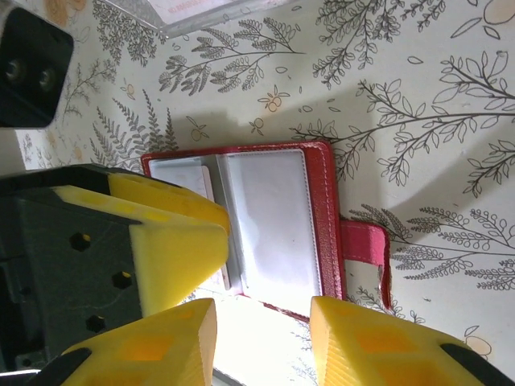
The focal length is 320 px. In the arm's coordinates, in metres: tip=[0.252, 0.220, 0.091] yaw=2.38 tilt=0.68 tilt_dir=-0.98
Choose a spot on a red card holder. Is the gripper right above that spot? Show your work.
Red card holder: pixel (365, 241)
Where the gripper would land: (361, 227)
Gap right in the image ~ 0.003 m
Gap up in the image ~ -0.007 m
Image right, in the arm's axes = (cos(yaw), sin(yaw)) = (cos(2.38), sin(2.38)) = (-0.724, 0.690)
Image up, in the arm's axes = (-sin(yaw), cos(yaw)) = (-0.690, -0.724)
Move = gap right * image right + gap up * image up = 0.003 * (-0.724, 0.690) + (-0.007) * (-0.690, -0.724) = (0.003, 0.007) m
Goal = tip + move = (0.252, 0.220) + (0.003, 0.007) = (0.255, 0.227) m
Distance to move = sqrt(0.003**2 + 0.007**2) = 0.008 m
Lined up (within 0.02 m)? 0.008 < 0.02, so yes
